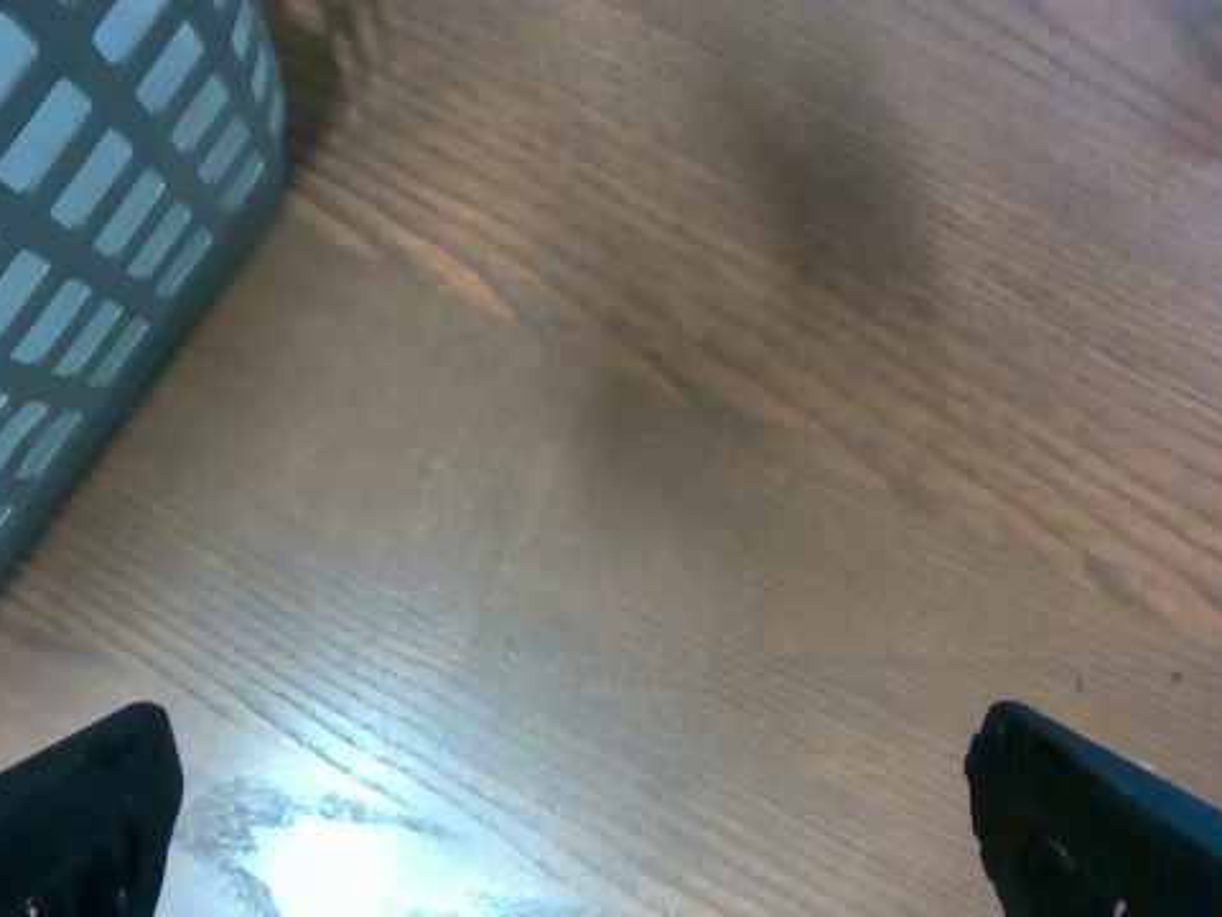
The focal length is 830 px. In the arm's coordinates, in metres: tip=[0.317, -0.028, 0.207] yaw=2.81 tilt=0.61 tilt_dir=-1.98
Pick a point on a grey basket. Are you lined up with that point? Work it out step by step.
Grey basket: at (14, 154)
Spot straight below the gripper: (530, 640)
Error right in the image ≈ -0.116 m
Error up in the image ≈ 0.110 m
Image right, in the arm's axes = (cos(yaw), sin(yaw)) = (cos(2.81), sin(2.81)) = (-0.946, 0.326)
Image up, in the arm's axes = (-sin(yaw), cos(yaw)) = (-0.326, -0.946)
Move = error right * image right + error up * image up = -0.116 * (-0.946, 0.326) + 0.110 * (-0.326, -0.946) = (0.074, -0.142) m
Target = tip + move = (0.317, -0.028) + (0.074, -0.142) = (0.391, -0.170) m
Length of the move = sqrt(0.074^2 + (-0.142)^2) = 0.160 m
Lined up (within 0.02 m)? 0.160 >= 0.02, so no
